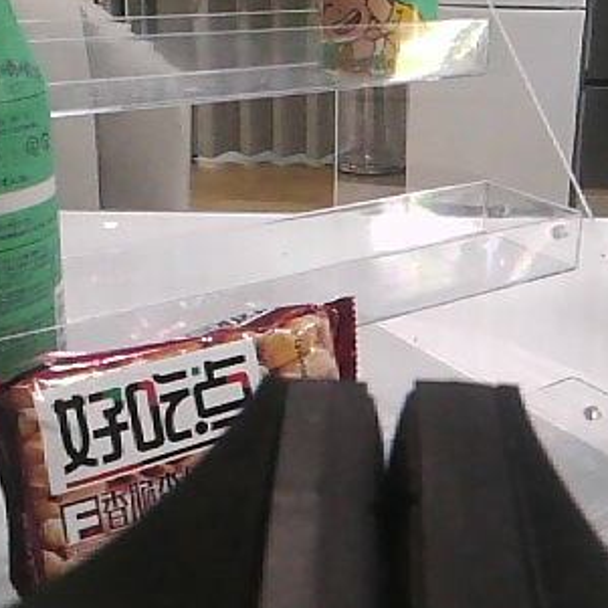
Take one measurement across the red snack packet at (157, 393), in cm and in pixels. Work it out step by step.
Real size ≈ 12.4 cm
Opposite edges: (2, 489), (301, 305)
Apparent size = sqrt((301 - 2)^2 + (489 - 305)^2) = 351 px
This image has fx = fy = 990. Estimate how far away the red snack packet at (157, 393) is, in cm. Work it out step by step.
Distance = focal length * real size / apparent size = 990 * 12.4 / 351 = 35.0 cm
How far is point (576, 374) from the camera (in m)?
0.63
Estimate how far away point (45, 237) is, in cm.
36.2
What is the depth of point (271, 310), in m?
0.39
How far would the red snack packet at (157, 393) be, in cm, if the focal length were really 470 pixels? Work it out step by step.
Distance = focal length * real size / apparent size = 470 * 12.4 / 351 = 16.6 cm
